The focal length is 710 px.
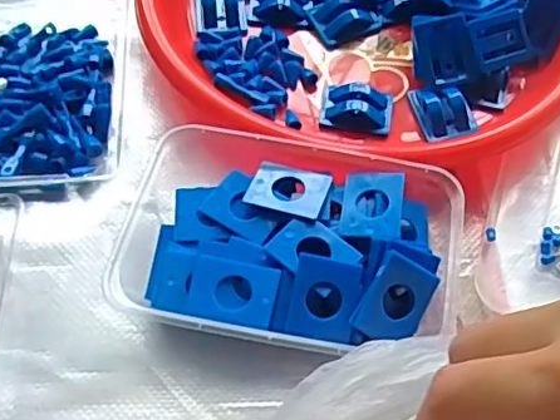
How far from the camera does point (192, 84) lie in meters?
0.424

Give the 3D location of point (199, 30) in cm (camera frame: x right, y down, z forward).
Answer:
(-5.4, -12.1, 48.1)

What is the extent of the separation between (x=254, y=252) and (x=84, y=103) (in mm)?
152

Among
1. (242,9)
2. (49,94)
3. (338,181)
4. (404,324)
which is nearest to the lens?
(404,324)

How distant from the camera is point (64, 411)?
34.8 centimetres

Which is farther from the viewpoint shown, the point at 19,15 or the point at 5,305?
the point at 19,15

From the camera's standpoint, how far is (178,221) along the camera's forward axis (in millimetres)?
381

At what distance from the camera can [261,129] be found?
0.407m

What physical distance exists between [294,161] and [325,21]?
12.7 centimetres

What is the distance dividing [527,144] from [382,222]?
0.129 metres

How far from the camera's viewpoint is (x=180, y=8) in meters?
0.476

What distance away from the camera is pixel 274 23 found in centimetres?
48.9

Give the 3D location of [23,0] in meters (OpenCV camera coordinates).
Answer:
(-0.176, -0.145, 0.504)

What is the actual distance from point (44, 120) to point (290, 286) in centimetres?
18.5

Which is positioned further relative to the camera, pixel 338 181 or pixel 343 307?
pixel 338 181

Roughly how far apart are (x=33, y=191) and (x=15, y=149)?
0.027 m

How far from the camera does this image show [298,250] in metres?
0.362

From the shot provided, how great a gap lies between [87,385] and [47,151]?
0.142 metres

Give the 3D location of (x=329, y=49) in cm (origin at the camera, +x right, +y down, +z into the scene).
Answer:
(3.4, -10.9, 47.8)

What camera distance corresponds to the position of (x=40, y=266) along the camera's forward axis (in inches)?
15.33

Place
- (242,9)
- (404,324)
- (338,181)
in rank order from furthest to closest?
(242,9) → (338,181) → (404,324)

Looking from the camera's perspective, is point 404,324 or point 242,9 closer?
point 404,324

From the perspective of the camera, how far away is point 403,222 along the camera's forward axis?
380 mm
